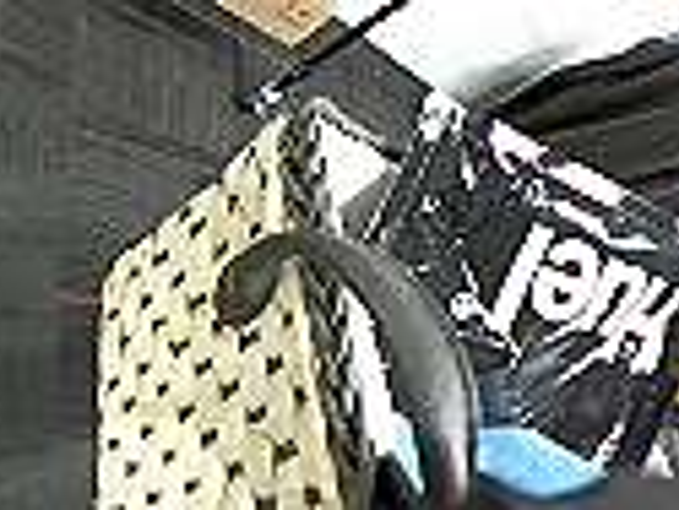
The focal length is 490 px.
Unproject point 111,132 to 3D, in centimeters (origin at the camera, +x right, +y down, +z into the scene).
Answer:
(-45.9, -24.6, 96.5)

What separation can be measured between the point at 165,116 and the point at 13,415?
675mm

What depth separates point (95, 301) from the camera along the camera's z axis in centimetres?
85.7

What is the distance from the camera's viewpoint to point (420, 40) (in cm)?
170.2

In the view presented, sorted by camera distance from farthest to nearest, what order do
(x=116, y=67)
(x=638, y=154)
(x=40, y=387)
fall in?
1. (x=638, y=154)
2. (x=116, y=67)
3. (x=40, y=387)

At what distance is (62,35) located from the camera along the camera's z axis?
0.94 m

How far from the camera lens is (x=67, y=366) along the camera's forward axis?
78.6cm

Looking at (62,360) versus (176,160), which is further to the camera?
(176,160)

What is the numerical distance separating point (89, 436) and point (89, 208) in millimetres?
406

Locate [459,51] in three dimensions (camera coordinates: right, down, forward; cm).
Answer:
(42.4, -72.5, 177.0)

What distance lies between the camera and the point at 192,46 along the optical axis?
120.1 centimetres

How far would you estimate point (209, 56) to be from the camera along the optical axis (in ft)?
4.05

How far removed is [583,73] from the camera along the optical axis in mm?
1625

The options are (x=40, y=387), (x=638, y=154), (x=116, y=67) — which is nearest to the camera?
(x=40, y=387)

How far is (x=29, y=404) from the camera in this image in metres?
0.73

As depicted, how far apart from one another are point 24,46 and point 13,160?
23.2cm

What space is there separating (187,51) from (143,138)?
297 mm

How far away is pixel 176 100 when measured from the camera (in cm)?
111.7

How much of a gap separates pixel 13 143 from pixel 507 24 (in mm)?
1507

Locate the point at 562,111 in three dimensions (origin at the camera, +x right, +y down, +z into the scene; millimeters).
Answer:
(730, -472, 1639)

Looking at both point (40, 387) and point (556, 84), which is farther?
point (556, 84)

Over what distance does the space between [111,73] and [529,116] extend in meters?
1.33
